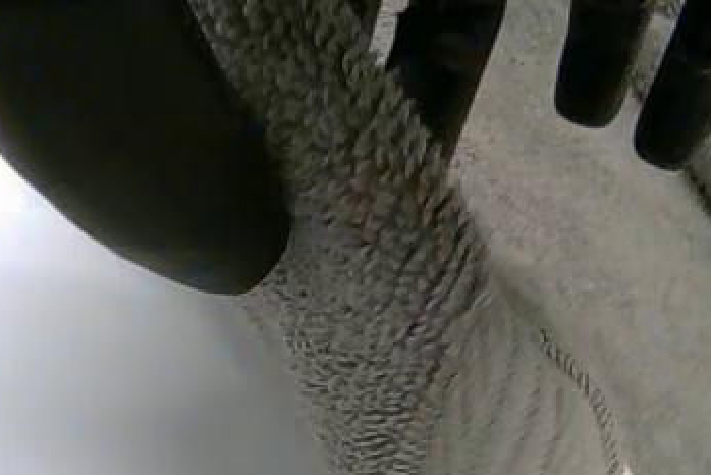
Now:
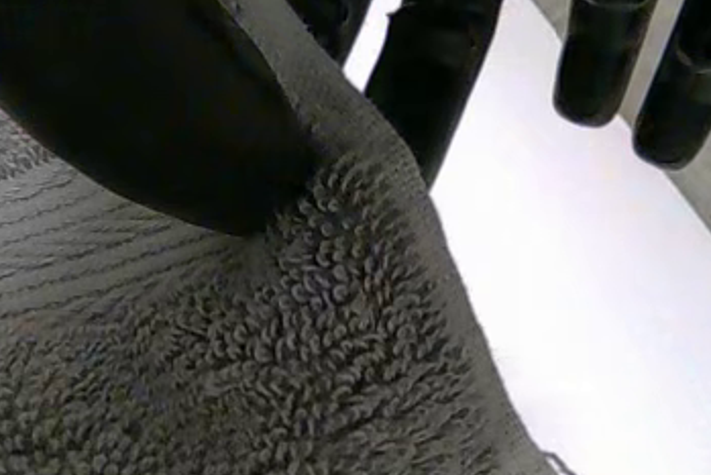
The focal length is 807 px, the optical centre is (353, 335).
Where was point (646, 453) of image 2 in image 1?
out of view
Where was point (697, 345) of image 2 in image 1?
out of view
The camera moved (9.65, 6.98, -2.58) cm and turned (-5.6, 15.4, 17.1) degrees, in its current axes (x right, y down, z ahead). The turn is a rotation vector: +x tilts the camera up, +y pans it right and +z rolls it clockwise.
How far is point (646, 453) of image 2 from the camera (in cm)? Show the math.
In image 1: out of view, so can't triangulate
Depth ≈ 40.9 cm
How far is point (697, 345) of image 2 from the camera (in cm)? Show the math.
In image 1: out of view, so can't triangulate
Depth ≈ 48.6 cm
